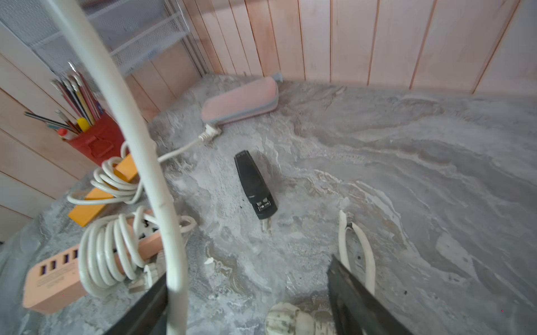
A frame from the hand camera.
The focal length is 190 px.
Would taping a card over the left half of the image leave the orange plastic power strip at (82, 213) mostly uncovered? no
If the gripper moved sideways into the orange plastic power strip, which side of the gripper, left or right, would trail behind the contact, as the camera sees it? right
